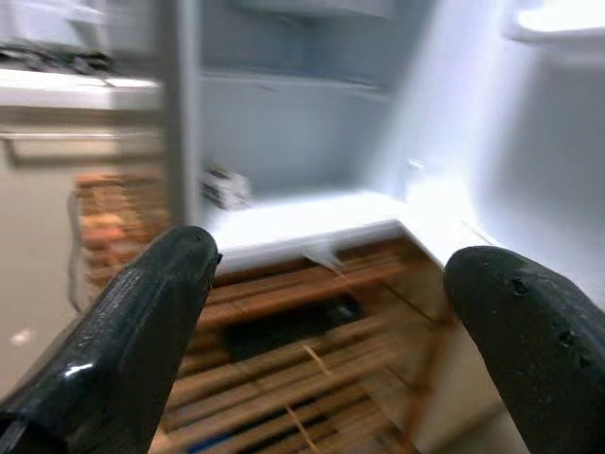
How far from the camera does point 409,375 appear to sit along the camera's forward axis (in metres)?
0.820

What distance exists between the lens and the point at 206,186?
546mm

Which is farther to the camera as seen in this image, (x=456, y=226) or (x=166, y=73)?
(x=456, y=226)

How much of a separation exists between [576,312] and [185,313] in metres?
0.073

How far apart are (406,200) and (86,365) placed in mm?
575

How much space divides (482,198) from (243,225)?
301 millimetres

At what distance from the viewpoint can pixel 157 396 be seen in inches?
2.75

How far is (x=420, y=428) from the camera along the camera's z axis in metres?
0.840

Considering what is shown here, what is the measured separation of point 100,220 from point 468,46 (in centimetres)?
55.5

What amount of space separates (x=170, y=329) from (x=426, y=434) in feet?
3.121

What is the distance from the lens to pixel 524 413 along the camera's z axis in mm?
74

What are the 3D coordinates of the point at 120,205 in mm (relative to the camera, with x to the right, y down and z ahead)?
(-298, -27, 618)

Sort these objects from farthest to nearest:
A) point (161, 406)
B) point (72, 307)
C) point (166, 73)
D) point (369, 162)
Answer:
point (72, 307) > point (369, 162) > point (166, 73) > point (161, 406)

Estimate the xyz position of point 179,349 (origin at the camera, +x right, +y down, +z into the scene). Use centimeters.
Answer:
(-2.6, 2.6, 7.8)

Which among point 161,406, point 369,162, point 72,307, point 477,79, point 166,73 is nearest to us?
point 161,406

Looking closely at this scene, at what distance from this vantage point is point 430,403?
2.674ft

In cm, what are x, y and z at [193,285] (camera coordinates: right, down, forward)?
(-2.4, 1.4, 8.4)

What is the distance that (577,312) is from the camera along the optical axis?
65 millimetres

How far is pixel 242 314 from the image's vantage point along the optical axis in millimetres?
417

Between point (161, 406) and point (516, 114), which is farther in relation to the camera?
point (516, 114)

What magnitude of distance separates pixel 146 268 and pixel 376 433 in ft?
3.110

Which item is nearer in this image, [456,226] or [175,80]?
[175,80]

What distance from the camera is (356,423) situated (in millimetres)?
813
